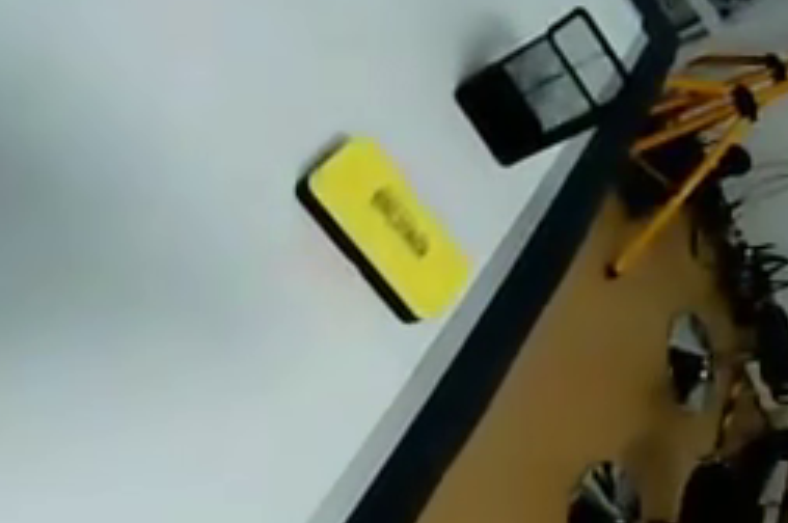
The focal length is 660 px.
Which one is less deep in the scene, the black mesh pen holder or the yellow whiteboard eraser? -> The yellow whiteboard eraser sits closer.
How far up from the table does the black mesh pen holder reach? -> It stands 9.4 centimetres high.
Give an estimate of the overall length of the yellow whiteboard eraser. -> 11.1 centimetres end to end.
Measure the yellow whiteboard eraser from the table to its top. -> It's 2.7 centimetres tall.
